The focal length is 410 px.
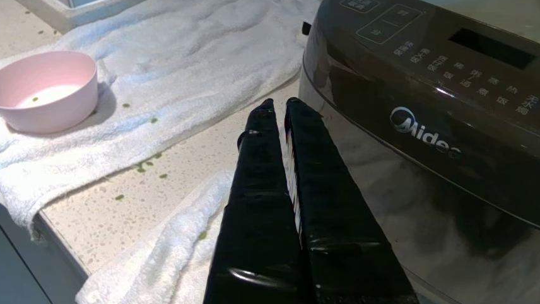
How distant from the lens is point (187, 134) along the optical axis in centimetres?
44.2

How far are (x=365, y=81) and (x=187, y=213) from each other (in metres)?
0.198

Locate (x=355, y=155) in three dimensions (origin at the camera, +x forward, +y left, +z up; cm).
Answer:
(26.0, -5.3, -0.2)

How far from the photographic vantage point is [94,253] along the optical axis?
34.1 centimetres

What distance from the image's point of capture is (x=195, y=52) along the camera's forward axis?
22.19 inches

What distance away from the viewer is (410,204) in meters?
0.248

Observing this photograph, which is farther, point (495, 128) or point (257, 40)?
point (257, 40)

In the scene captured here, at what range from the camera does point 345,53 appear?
0.236 meters

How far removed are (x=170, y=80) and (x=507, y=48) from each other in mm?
390

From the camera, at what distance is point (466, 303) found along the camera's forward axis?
267 millimetres

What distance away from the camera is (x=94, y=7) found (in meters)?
0.570

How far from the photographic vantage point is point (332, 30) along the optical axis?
24.6cm

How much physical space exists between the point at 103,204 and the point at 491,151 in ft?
1.052

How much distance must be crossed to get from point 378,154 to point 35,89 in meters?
0.425

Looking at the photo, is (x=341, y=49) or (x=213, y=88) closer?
(x=341, y=49)

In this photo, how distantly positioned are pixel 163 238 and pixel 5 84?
280 mm

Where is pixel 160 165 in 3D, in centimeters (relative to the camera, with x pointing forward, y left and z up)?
(41.1, 11.4, -1.4)

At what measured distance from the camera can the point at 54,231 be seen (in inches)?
13.93

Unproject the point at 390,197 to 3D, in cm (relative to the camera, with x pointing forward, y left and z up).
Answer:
(25.7, -7.5, -2.8)

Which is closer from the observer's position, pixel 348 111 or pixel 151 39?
pixel 348 111

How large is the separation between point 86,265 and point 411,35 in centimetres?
30.4

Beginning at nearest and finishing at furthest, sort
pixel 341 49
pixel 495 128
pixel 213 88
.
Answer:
pixel 495 128 → pixel 341 49 → pixel 213 88

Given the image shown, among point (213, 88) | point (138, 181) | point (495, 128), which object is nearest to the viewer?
point (495, 128)
